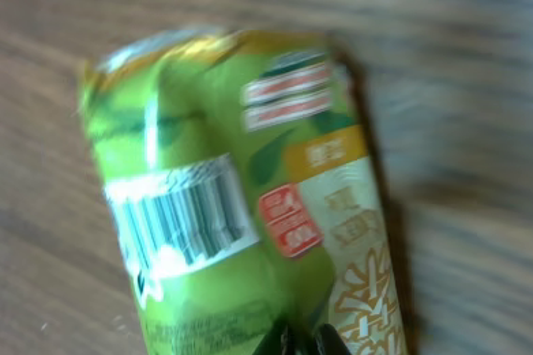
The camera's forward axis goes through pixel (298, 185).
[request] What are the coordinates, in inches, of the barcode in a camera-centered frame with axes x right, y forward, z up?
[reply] -0.9, 3.6, -0.3
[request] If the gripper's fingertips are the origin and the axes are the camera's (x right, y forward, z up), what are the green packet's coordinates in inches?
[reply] -0.7, -0.1, 2.0
